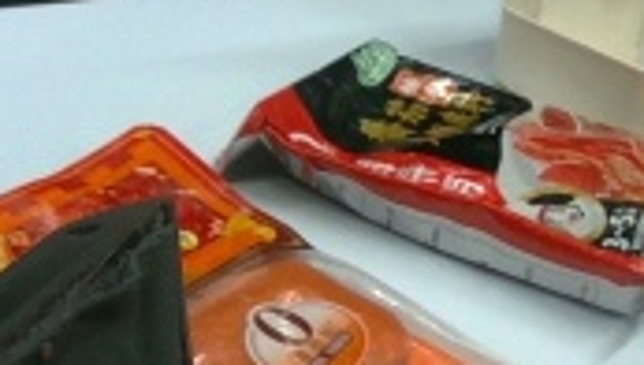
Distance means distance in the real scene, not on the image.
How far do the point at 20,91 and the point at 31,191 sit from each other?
0.114 meters

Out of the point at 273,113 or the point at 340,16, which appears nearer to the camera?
the point at 273,113

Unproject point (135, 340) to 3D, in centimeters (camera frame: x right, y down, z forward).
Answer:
(-1.8, 1.5, 8.3)

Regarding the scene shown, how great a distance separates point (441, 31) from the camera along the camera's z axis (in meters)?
0.565

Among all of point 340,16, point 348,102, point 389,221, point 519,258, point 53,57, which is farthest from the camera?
point 340,16

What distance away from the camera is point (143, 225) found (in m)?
0.088

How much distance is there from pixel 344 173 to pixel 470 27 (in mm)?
297

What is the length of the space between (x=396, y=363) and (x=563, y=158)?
14.3 centimetres

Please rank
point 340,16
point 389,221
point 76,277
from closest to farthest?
point 76,277 < point 389,221 < point 340,16

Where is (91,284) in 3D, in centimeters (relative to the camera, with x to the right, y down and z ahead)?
(-2.0, 0.9, 7.7)

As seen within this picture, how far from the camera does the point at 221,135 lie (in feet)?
1.278

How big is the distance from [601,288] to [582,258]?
0.58 inches

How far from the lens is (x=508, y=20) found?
1.502ft

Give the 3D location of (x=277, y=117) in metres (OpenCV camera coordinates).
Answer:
(-0.017, -0.027, 0.350)

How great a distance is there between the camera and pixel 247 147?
1.242 feet

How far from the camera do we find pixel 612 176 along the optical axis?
320mm

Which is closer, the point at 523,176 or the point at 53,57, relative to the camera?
the point at 523,176

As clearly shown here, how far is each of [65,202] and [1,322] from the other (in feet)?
0.791

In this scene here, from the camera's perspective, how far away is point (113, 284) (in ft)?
0.262

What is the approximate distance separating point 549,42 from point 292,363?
0.917 feet

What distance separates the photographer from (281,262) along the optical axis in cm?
27.7

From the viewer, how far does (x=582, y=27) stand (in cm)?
48.0
